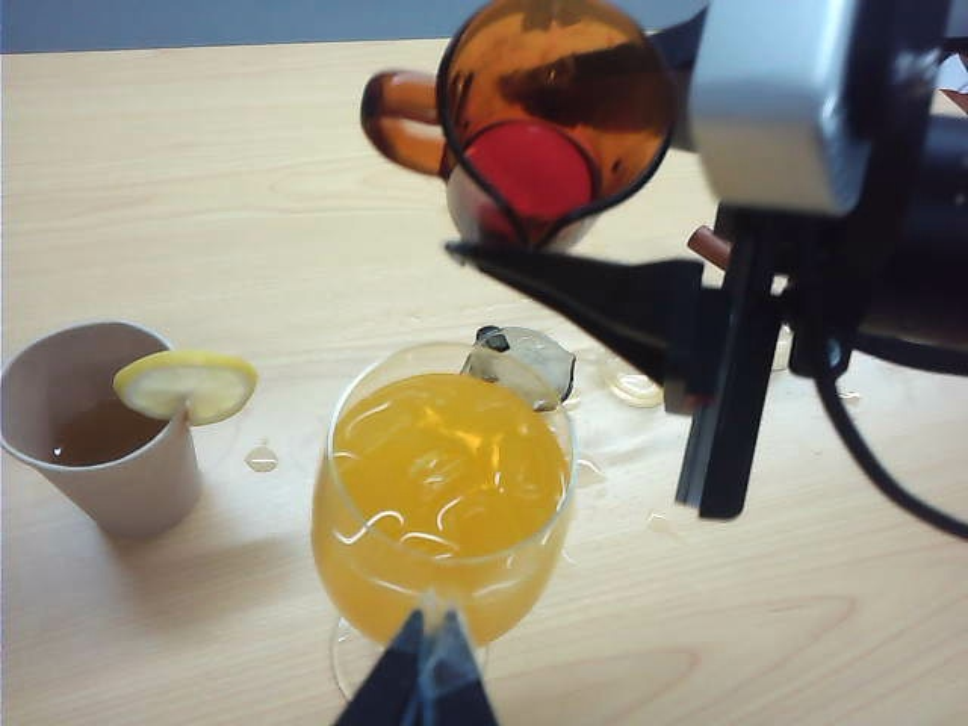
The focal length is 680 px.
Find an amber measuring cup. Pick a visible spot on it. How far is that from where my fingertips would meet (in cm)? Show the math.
Where the fingertips would meet: pixel (429, 640), depth: about 9.5 cm
Amber measuring cup: pixel (552, 123), depth: about 19.7 cm
Forward = object depth - fingertip depth = 19.7 - 9.5 = 10.2 cm
Right of the fingertips: about 2.5 cm
Down from the fingertips: about -10.7 cm
Distance = sqrt(forward^2 + right^2 + down^2) = sqrt(10.2^2 + 2.5^2 + (-10.7)^2) = 15.0 cm
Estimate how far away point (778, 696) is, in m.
0.348
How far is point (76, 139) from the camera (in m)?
0.508
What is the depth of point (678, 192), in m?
0.584
